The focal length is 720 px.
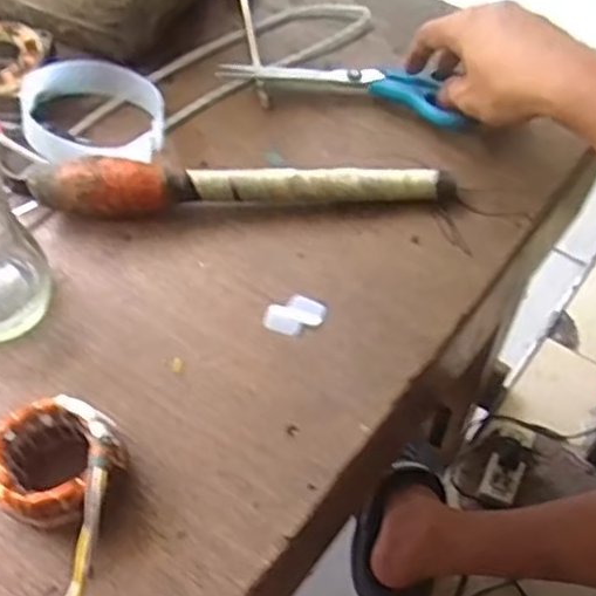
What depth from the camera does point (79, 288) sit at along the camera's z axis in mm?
511

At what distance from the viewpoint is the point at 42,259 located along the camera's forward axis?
50.1cm

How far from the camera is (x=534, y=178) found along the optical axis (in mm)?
562

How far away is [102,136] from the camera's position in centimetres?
60.7

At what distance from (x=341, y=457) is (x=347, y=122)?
28.3 centimetres

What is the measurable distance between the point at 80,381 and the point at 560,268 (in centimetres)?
106.0

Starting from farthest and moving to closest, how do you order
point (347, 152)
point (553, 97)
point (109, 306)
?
point (347, 152) > point (109, 306) > point (553, 97)

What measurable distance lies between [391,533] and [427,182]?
1.437ft

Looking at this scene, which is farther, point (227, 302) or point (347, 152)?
point (347, 152)

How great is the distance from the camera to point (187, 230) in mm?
541

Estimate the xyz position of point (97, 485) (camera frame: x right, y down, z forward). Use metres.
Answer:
(-0.107, 0.101, 0.379)

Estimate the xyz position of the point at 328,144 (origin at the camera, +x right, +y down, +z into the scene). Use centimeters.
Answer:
(2.4, -11.4, 58.9)

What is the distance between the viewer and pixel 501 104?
0.484 m

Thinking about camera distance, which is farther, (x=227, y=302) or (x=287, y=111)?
(x=287, y=111)

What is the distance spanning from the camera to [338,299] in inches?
19.76

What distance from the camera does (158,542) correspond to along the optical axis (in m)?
0.405

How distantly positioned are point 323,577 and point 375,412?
652mm

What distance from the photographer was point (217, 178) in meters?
0.532

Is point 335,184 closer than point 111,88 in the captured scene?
Yes

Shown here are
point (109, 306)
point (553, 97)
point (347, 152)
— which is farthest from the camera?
point (347, 152)

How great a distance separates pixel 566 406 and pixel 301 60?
63.3 cm

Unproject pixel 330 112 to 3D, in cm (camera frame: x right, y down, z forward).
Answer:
(2.7, -14.0, 60.3)
